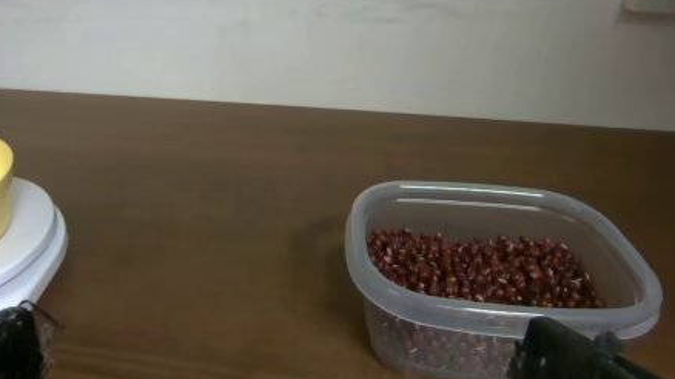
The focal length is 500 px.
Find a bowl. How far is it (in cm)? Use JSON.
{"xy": [444, 338], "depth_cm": 25.6}
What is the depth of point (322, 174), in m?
0.488
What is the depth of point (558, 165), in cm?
52.2
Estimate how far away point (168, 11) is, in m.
0.588
